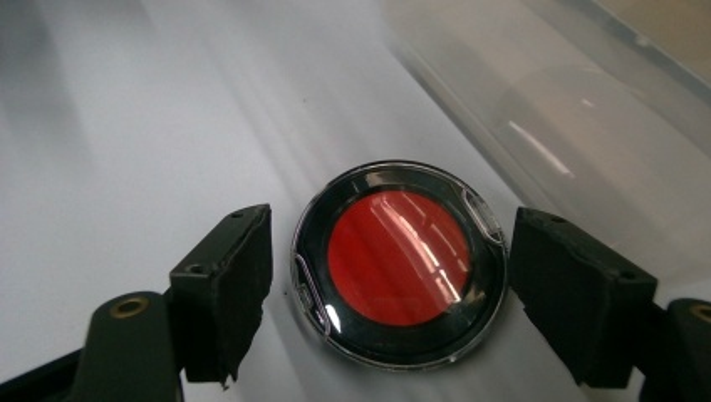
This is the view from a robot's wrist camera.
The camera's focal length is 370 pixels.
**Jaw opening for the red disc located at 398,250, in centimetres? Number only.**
4.0

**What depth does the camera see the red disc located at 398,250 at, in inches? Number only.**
4.2

